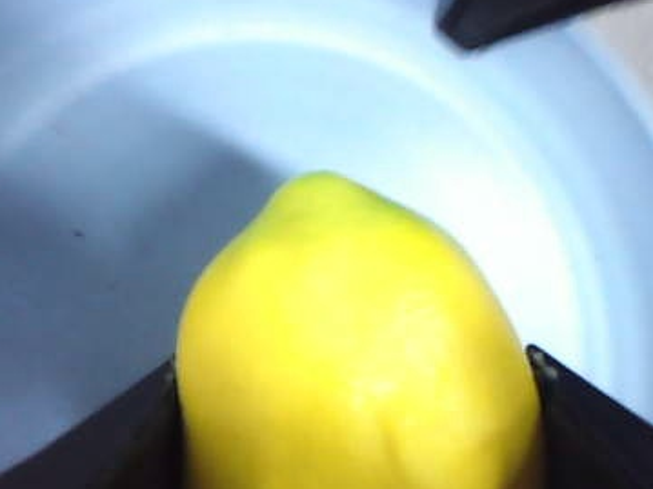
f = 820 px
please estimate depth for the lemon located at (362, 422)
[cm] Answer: 9.8
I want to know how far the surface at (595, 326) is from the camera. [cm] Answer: 21.9
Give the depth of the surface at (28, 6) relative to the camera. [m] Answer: 0.204
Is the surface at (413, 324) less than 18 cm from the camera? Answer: Yes
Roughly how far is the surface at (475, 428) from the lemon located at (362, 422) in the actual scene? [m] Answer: 0.014
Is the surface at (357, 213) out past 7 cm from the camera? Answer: Yes
